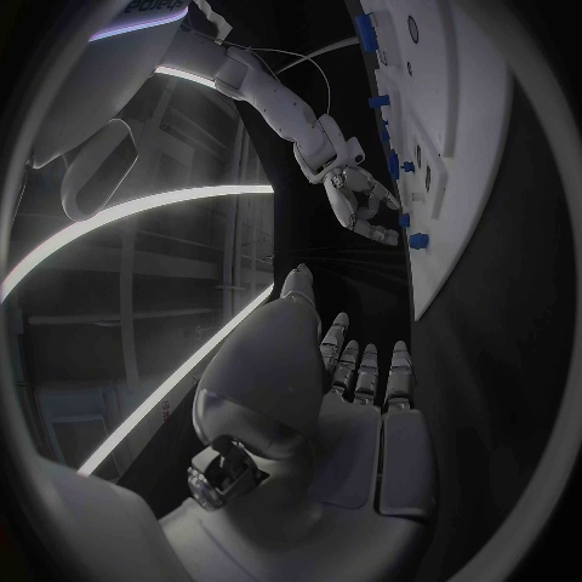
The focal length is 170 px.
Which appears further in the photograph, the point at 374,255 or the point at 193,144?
the point at 193,144

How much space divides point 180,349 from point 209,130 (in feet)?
9.599

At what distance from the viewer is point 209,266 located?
2165 millimetres

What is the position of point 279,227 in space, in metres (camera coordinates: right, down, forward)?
(-0.149, -0.514, 1.559)

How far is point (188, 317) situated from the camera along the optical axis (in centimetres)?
198.8

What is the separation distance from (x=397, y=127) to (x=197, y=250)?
2398mm

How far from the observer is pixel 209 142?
217.6cm

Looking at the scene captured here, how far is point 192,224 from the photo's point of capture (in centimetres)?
196.1

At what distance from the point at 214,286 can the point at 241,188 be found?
1172mm

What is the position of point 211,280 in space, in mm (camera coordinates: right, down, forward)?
(-1208, -147, 2228)

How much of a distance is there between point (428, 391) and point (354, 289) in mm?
862

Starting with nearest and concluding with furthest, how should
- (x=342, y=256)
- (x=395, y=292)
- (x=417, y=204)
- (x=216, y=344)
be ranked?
(x=417, y=204) < (x=395, y=292) < (x=342, y=256) < (x=216, y=344)

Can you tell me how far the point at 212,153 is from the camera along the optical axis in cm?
226.0

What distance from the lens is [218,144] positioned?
7.645 ft

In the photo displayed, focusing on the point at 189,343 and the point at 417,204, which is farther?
the point at 189,343

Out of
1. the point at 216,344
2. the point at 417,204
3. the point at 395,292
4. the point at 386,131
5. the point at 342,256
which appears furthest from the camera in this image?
the point at 216,344

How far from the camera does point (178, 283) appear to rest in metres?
1.871

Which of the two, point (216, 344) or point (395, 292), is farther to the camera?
point (216, 344)

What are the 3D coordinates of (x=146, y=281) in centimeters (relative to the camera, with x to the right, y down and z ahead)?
(-180.9, -11.1, 153.5)

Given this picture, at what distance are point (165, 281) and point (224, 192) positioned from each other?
3.857ft

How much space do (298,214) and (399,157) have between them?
1.249 m

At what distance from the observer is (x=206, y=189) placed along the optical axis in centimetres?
156.9

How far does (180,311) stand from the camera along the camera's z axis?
1.884 metres
